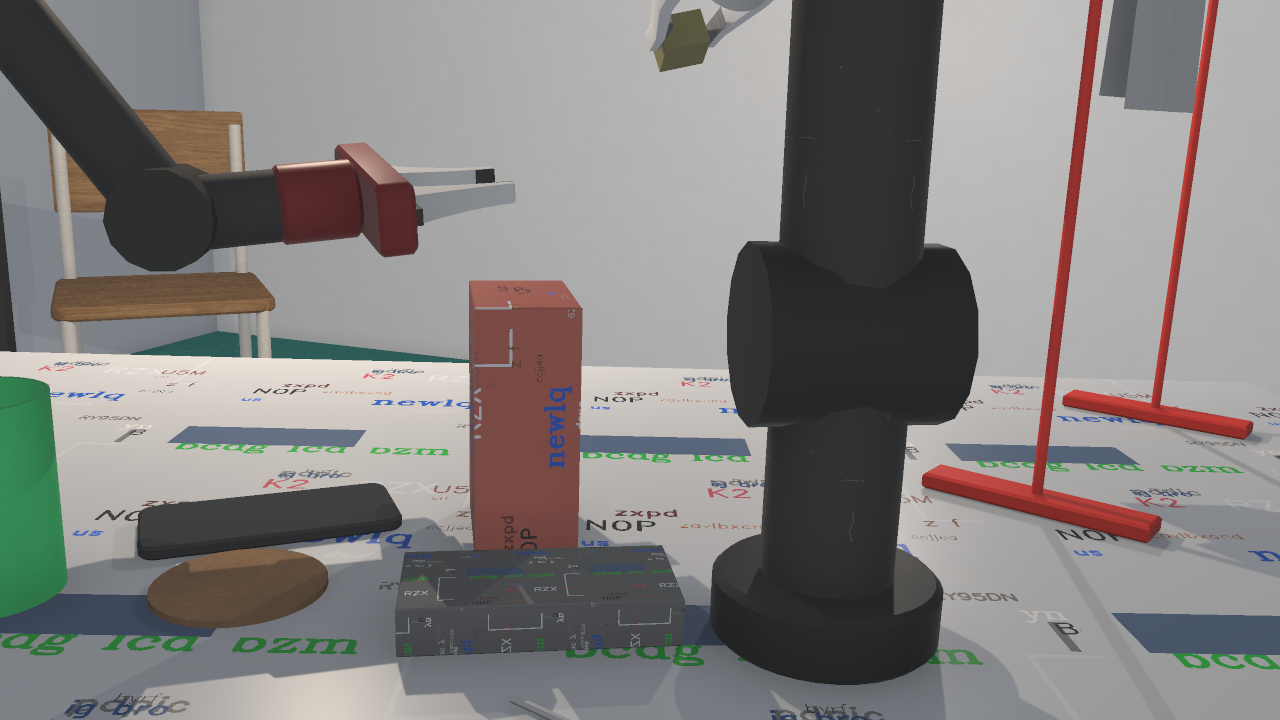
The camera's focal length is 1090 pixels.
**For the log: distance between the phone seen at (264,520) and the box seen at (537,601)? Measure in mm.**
234 millimetres

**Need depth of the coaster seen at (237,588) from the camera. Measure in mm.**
603 millimetres

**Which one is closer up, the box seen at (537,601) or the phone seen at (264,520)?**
the box

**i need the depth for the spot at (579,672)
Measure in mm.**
534 millimetres

